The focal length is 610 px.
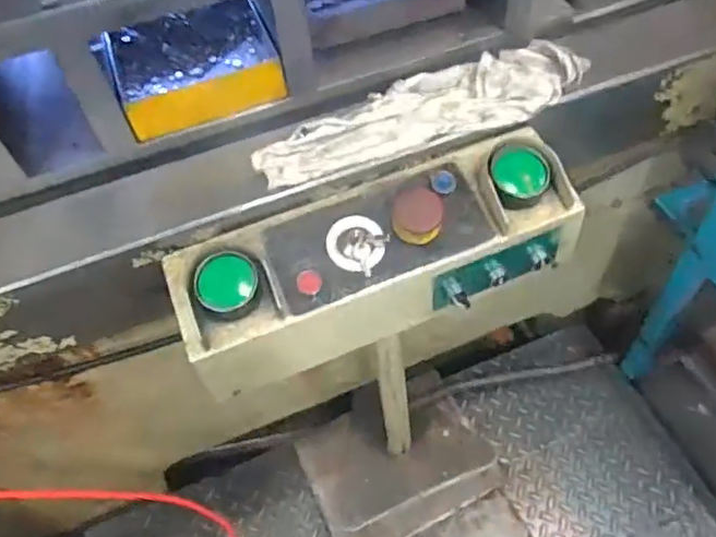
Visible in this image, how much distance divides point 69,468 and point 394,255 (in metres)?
0.75

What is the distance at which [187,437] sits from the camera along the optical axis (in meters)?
1.16

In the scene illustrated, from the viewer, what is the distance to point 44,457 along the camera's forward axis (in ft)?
3.44

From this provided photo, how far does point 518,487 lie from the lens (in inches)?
55.17

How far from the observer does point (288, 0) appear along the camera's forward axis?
2.278ft

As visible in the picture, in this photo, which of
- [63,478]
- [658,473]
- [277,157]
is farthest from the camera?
[658,473]

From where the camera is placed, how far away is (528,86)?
77.6 cm

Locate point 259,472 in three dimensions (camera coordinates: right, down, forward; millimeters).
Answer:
(-224, 452, 1415)

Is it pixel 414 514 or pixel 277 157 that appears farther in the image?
pixel 414 514

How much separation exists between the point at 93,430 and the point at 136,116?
577mm

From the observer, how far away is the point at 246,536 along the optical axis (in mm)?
1356

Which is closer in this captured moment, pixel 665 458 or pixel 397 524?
pixel 397 524

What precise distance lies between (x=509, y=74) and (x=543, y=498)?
997 mm

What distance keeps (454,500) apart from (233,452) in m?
0.48

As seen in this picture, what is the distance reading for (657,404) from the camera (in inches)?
59.67

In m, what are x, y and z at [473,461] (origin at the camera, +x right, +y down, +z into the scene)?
(0.249, 0.412, 1.371)

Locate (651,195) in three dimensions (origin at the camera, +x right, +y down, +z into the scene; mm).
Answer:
(563, -143, 1170)

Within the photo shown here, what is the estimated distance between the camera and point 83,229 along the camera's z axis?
2.535 feet

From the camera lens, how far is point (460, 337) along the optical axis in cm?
138.3

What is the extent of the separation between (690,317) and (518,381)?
0.53 meters

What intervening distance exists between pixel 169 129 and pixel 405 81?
1.054 feet

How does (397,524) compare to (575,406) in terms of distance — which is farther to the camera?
(575,406)

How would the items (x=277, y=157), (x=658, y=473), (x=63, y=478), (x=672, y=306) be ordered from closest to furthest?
(x=277, y=157), (x=63, y=478), (x=672, y=306), (x=658, y=473)
